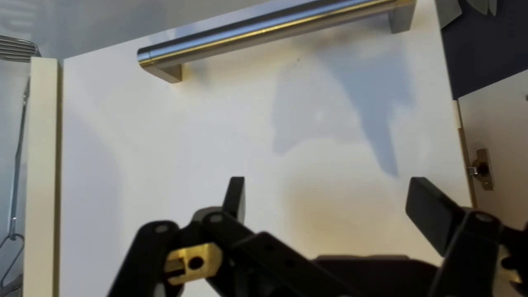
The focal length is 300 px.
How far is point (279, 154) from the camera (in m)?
0.209
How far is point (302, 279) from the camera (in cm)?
7.5
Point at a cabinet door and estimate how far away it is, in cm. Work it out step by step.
Position in the image: (223, 132)
Opposite edges: (62, 167), (456, 129)
Apparent size = sqrt((456 - 62)^2 + (167 - 129)^2) = 396 px
Actual size: about 29.6 cm
Depth = focal length * actual size / apparent size = 300 * 29.6 / 396 = 22.4 cm
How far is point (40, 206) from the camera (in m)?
0.248
